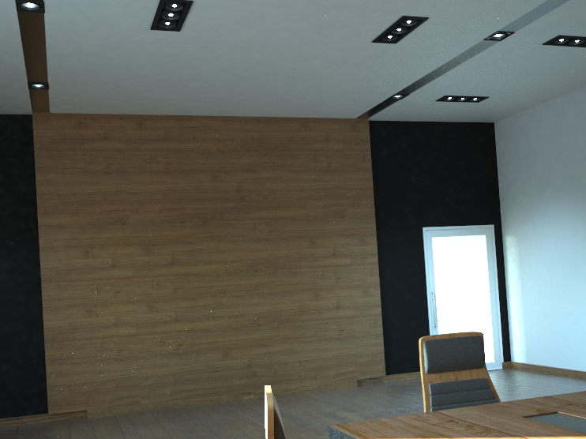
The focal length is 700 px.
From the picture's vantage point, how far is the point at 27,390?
823 cm

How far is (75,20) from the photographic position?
5827 mm

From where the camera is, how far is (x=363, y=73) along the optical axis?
7.80m

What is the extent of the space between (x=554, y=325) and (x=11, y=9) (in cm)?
759

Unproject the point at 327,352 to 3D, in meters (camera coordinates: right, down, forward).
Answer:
(0.46, 1.80, 9.36)

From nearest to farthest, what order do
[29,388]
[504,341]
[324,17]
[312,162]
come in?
[324,17]
[29,388]
[312,162]
[504,341]

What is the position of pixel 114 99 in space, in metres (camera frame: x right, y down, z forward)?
(-2.05, -1.38, 8.17)

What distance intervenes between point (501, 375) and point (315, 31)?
18.8 ft

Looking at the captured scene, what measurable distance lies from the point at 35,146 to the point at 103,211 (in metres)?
1.09

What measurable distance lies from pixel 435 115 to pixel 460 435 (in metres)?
7.71

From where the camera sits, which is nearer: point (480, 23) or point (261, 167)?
point (480, 23)

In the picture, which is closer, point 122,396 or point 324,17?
point 324,17

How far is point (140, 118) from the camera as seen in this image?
351 inches

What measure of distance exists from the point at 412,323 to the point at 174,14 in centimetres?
580

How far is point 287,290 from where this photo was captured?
30.4ft

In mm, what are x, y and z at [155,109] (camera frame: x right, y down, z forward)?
(-1686, -1350, 8729)

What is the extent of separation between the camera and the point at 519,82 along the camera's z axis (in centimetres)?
855

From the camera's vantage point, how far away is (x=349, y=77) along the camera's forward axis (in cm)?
791

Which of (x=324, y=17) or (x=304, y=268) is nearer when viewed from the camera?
(x=324, y=17)

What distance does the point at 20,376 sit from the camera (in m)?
8.22

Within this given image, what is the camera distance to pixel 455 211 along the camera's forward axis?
10335mm

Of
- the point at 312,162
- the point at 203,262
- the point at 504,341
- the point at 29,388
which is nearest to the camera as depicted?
the point at 29,388

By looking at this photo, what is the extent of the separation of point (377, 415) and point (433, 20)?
4.00m
